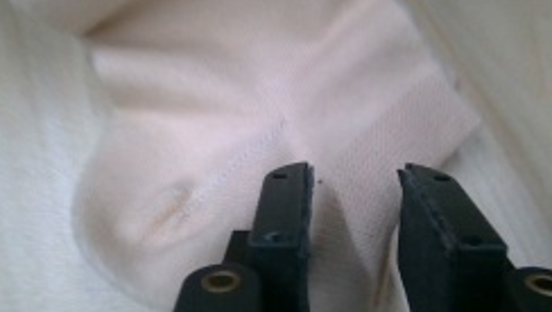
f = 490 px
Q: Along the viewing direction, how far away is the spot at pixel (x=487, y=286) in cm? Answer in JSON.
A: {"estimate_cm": 6.6}
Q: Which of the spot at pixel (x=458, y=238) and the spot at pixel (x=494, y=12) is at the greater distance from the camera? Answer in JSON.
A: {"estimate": "spot at pixel (x=494, y=12)"}
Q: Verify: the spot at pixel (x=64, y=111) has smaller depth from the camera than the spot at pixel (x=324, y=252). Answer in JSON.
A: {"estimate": false}
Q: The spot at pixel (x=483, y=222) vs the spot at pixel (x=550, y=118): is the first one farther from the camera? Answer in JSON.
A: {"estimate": false}
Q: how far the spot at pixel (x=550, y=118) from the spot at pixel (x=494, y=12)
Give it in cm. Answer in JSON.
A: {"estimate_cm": 3.7}
